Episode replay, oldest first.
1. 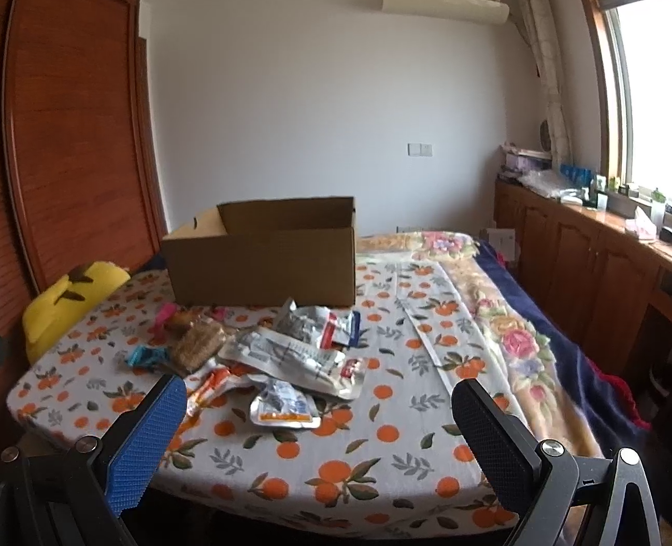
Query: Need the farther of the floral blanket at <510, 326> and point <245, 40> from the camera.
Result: point <245, 40>
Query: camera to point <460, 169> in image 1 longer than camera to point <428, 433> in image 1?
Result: yes
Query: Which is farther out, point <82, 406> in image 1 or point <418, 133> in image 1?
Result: point <418, 133> in image 1
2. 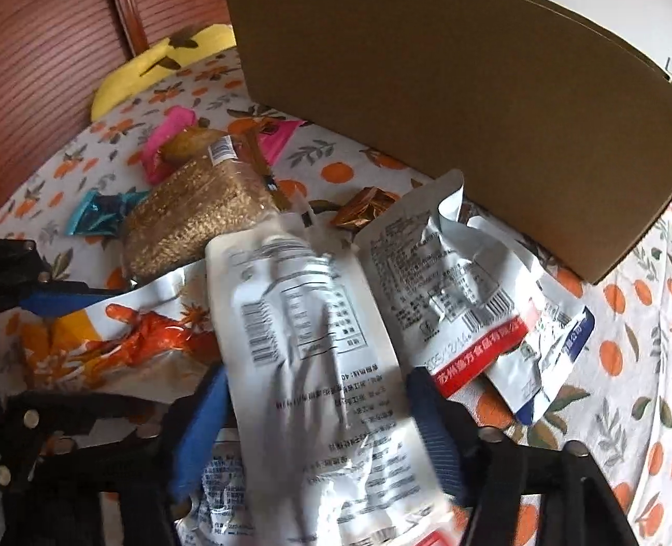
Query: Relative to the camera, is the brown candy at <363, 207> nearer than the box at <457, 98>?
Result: no
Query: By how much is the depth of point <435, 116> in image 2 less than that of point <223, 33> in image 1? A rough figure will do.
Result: 5 feet
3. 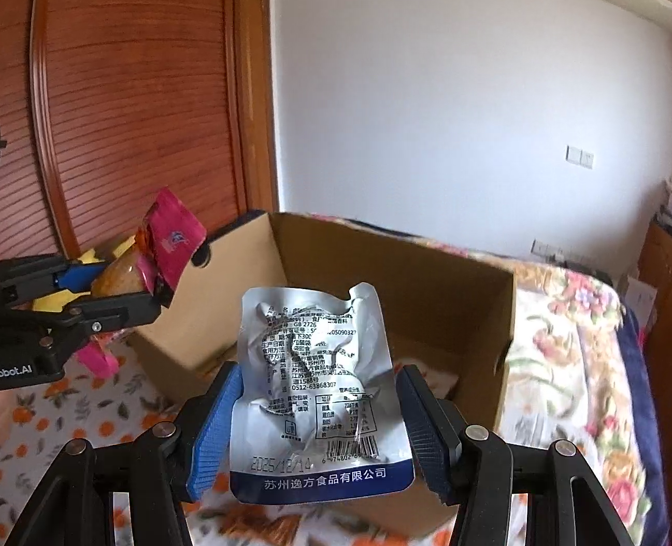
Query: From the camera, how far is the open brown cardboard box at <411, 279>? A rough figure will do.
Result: 1 foot
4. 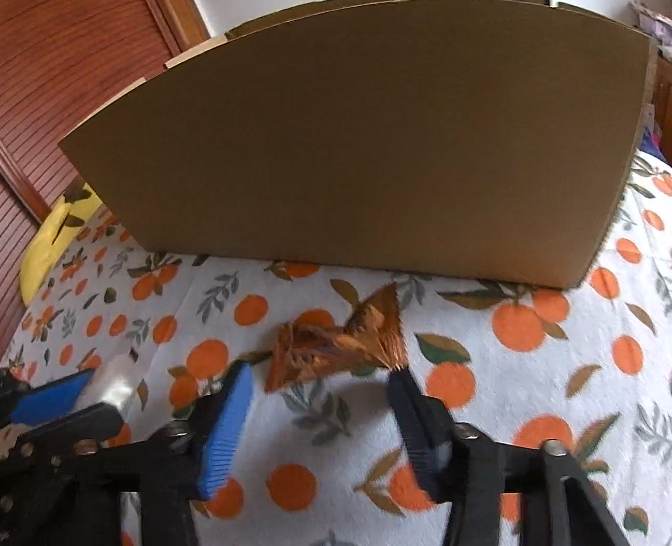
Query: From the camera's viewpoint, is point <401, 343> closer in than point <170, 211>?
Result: yes
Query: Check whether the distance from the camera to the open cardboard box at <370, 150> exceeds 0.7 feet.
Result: no
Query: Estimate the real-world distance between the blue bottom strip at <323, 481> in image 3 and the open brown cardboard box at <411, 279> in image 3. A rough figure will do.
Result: 1 foot
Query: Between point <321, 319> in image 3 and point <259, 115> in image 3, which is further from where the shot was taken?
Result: point <259, 115> in image 3
